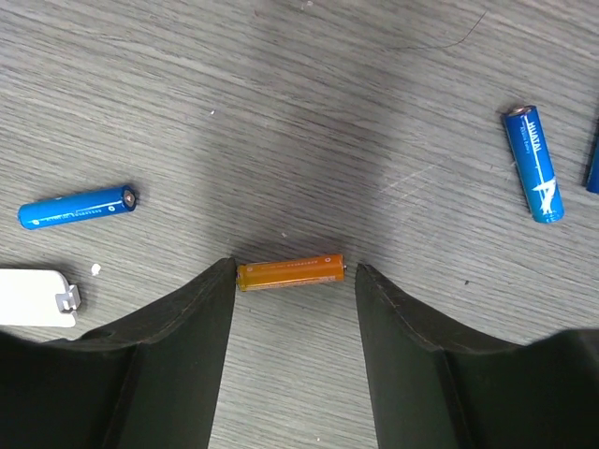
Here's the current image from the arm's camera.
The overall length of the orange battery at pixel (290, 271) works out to 43 mm.
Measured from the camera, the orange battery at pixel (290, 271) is 144 mm away.
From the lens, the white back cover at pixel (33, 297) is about 151 mm away.
